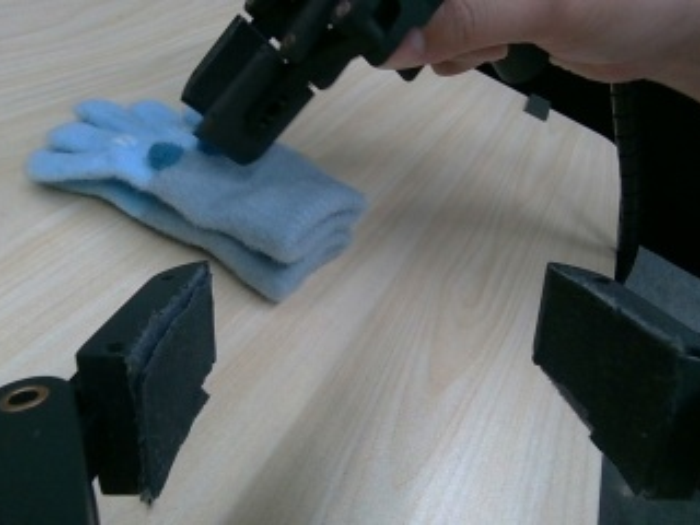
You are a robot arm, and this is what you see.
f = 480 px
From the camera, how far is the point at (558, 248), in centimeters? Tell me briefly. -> I'd say 27.7 cm.
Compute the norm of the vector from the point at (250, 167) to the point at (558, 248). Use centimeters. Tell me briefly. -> It's about 18.5 cm.
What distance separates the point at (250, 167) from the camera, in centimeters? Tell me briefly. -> I'd say 19.1 cm.
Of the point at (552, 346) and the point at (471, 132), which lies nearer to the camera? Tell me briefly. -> the point at (552, 346)
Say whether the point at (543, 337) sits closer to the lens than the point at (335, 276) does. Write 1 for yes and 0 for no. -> 1
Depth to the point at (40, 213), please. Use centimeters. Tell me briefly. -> About 17.9 cm.
